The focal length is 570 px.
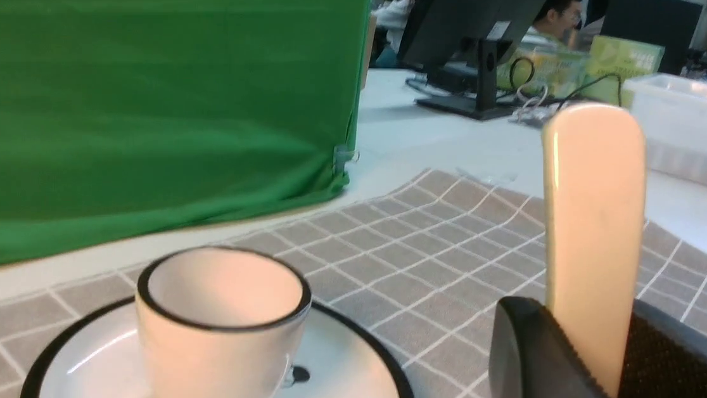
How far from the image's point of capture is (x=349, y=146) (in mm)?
654

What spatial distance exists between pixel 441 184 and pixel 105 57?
0.424 m

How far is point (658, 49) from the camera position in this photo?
6.035 feet

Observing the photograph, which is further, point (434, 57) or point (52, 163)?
point (434, 57)

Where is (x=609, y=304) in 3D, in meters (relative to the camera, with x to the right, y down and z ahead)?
(0.046, 0.019, 0.104)

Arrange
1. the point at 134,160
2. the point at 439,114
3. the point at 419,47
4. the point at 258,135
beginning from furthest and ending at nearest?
the point at 439,114 > the point at 419,47 > the point at 258,135 > the point at 134,160

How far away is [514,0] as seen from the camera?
1.262m

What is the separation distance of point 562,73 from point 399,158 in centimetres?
104.7

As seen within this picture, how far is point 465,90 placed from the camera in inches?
59.90

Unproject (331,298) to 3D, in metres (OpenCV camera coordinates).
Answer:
(-0.017, 0.074, 0.426)

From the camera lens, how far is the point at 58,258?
410mm

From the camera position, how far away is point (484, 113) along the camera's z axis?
4.210 feet

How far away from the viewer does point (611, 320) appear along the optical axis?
10.5cm

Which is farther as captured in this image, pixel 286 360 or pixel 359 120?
pixel 359 120

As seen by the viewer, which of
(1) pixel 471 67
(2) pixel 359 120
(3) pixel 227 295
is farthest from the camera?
(1) pixel 471 67

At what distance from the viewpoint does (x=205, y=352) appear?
8.85 inches

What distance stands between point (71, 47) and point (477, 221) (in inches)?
17.18

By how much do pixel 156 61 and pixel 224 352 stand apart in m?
0.289

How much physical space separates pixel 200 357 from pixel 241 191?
32.3 centimetres

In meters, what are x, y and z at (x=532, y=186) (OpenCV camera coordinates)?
(0.255, -0.018, 0.820)

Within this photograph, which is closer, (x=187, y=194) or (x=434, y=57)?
(x=187, y=194)

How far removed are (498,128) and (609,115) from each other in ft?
3.741

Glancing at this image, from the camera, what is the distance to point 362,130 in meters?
0.963
